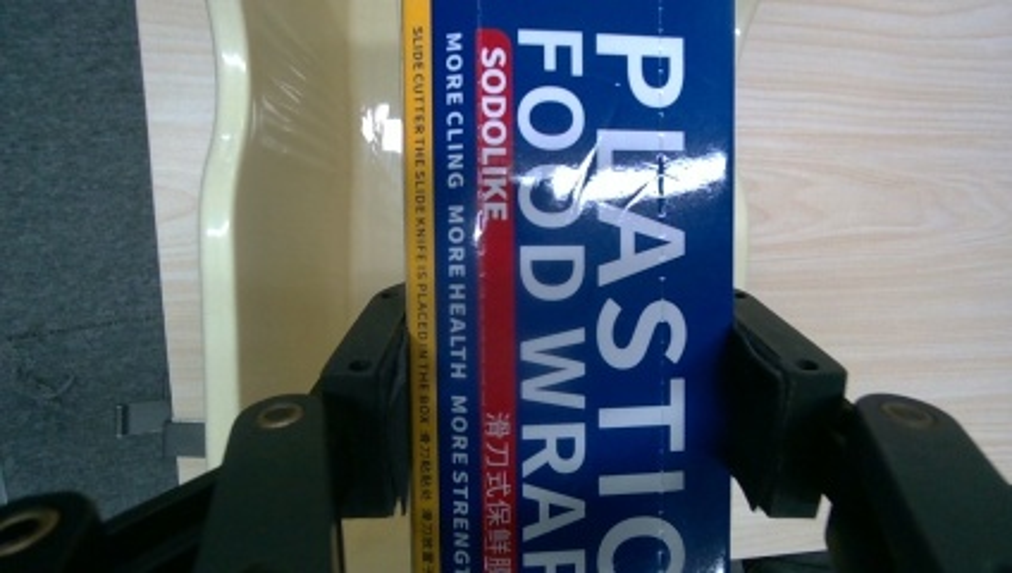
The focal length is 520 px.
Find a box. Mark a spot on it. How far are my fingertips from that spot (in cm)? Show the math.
Where the fingertips would meet: pixel (550, 321), depth ≈ 11.4 cm
Box: pixel (571, 94), depth ≈ 8.2 cm
Ahead = object depth − fingertip depth = 8.2 − 11.4 = -3.2 cm
Right of the fingertips ≈ 0.1 cm
Down from the fingertips ≈ -3.8 cm
Straight-line distance = √(ahead² + right² + down²) = √((-3.2)² + 0.1² + (-3.8)²) = 5.0 cm
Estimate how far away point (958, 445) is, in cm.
6.2
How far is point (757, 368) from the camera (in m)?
0.079
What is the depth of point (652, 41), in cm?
8.3
